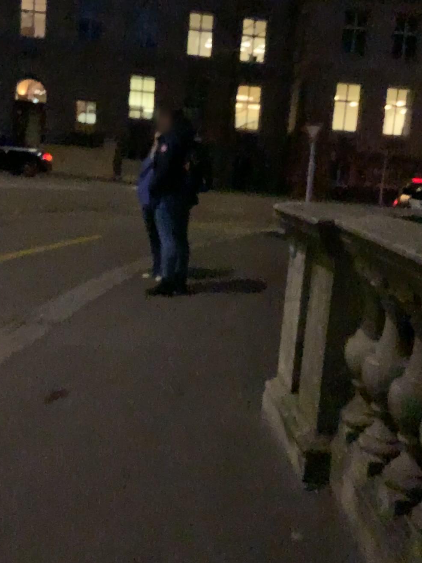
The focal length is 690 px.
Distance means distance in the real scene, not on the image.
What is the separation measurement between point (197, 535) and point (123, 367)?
185 cm

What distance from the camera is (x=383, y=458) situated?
2334mm

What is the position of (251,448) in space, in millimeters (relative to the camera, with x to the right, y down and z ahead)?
(182, 741, 3090)

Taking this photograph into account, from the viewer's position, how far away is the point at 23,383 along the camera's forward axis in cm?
374

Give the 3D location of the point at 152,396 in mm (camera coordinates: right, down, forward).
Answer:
(-311, 606, 3660)

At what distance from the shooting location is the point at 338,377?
2668 mm

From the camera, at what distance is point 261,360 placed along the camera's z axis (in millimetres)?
4411

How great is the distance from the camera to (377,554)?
2.14 meters

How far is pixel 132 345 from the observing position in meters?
4.65

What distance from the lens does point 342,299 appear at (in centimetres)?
260

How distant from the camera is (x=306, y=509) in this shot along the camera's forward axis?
2582 mm

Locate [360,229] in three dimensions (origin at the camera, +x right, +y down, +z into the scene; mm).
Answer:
(494, -172, 2260)

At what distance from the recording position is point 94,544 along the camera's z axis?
2.29m
